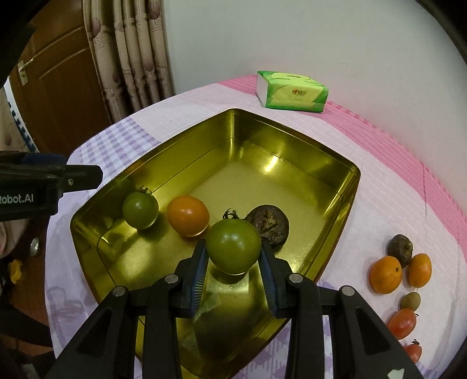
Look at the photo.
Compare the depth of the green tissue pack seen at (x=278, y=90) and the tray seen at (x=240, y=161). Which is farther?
green tissue pack
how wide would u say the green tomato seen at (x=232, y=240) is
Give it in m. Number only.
0.034
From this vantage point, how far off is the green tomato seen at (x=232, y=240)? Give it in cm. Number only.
9.8
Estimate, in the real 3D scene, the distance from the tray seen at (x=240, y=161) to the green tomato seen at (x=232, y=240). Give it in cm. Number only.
13.9
